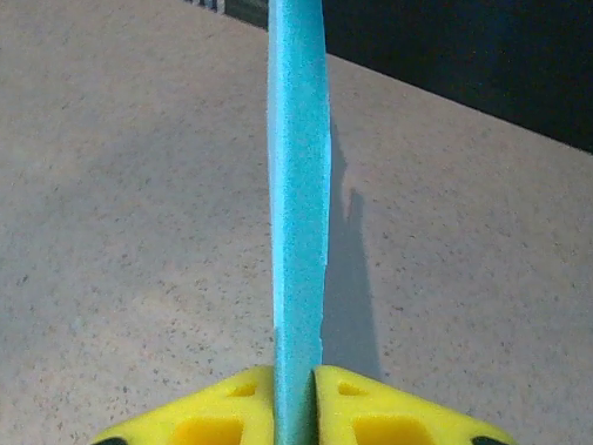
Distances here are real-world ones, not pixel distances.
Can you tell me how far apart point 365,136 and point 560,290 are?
25.3 centimetres

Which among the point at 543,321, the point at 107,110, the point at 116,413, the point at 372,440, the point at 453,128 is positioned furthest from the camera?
the point at 453,128

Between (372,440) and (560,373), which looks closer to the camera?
(372,440)

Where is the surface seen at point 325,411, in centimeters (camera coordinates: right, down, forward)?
(0.4, 2.9, 7.1)

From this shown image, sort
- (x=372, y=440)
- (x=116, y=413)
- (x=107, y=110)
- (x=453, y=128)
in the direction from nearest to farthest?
1. (x=372, y=440)
2. (x=116, y=413)
3. (x=107, y=110)
4. (x=453, y=128)

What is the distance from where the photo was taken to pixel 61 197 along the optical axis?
0.442 m

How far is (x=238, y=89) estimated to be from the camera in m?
0.535

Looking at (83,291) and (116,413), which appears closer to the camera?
(116,413)

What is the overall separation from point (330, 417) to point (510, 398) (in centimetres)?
39.0

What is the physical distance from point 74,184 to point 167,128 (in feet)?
0.370

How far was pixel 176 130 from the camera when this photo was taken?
1.628ft

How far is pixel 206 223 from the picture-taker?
0.445 metres

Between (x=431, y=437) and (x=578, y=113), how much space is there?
22.00 inches

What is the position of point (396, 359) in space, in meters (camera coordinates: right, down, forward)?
(0.086, 0.119, 0.400)

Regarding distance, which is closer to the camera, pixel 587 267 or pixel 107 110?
pixel 587 267

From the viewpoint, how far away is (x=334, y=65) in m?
0.571

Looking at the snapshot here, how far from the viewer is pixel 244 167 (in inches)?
18.97

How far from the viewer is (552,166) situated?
0.528 metres

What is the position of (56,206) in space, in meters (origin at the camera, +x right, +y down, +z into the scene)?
(-0.231, -0.016, 0.437)

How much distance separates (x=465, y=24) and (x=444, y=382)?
36.3 cm

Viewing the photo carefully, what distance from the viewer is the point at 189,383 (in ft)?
1.220

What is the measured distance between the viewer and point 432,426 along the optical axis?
6.7 cm

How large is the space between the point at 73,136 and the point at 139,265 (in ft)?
0.560
